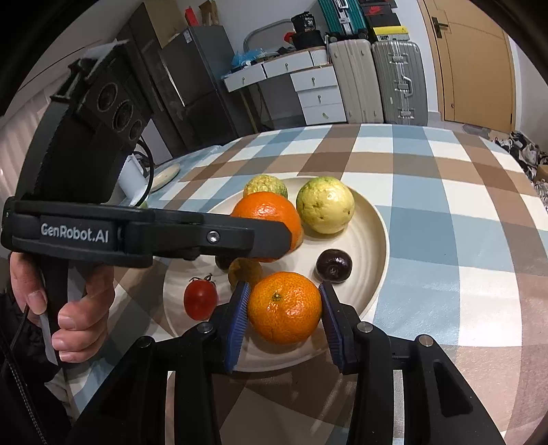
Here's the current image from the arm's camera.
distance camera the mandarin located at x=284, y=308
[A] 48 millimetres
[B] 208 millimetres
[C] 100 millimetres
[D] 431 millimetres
C
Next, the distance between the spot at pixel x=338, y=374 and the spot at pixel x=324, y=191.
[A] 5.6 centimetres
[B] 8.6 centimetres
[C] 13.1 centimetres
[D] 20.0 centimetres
C
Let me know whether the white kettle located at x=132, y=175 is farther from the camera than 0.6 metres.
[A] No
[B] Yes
B
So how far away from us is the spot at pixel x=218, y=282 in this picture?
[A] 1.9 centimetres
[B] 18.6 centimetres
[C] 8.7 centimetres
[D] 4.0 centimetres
B
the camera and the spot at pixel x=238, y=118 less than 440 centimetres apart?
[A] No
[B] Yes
B
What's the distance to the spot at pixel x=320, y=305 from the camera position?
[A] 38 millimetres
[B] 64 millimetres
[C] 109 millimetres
C
